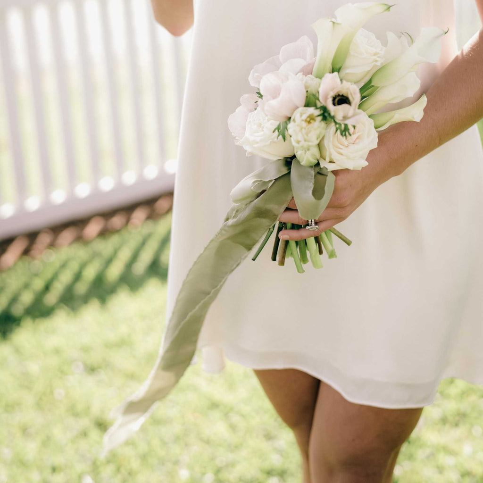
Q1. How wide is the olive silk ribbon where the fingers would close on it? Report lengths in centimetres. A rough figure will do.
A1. 5 cm

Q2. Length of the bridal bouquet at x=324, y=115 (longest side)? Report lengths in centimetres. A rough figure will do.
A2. 34 cm

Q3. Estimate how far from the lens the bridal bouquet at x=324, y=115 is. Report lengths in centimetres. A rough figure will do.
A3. 106 cm

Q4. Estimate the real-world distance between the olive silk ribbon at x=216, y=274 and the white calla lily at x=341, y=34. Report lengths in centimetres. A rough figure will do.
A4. 38 cm

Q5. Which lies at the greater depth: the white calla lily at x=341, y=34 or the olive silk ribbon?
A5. the olive silk ribbon

